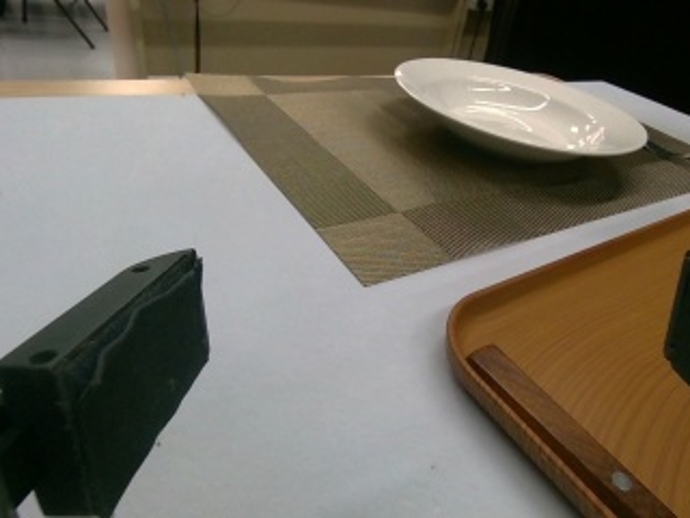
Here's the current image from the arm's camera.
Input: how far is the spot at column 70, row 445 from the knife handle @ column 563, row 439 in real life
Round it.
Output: roughly 14 cm
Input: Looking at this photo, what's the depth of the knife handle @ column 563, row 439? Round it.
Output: roughly 15 cm
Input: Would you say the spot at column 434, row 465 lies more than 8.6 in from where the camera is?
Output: no
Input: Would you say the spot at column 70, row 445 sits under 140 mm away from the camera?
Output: yes
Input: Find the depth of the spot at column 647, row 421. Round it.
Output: roughly 17 cm
